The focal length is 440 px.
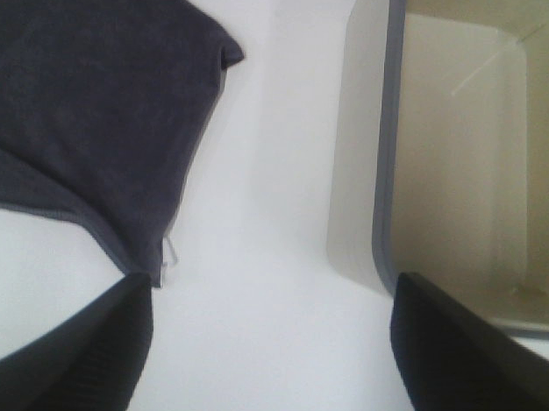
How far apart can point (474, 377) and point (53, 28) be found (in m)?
0.49

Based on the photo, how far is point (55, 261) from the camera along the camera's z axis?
0.41 metres

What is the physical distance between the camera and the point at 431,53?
47.2cm

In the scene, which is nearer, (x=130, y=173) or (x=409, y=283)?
(x=409, y=283)

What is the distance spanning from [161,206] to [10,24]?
0.775ft

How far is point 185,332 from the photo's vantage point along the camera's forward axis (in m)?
0.42

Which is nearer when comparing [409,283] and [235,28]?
[409,283]

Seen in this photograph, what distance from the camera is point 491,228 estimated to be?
454 mm

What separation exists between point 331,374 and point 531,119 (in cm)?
33.4

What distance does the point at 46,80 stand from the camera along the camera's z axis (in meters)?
0.43

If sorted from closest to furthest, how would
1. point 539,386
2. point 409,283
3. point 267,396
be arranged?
point 539,386, point 409,283, point 267,396

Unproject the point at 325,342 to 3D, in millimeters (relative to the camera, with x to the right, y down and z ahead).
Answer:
(50, 133, 434)

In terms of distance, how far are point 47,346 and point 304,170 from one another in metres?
0.39

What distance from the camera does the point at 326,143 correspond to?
18.24 inches

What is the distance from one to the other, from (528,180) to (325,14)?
279 mm

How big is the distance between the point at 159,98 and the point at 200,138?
0.06 m

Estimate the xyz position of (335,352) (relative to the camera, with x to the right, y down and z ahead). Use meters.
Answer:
(0.059, 0.143, 0.433)

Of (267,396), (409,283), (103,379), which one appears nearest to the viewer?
(103,379)

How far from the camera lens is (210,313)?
0.42 meters

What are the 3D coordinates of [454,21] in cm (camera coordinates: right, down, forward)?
(19.5, -19.9, 47.3)

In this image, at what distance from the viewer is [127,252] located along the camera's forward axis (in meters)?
0.41

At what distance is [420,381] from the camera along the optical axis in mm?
105
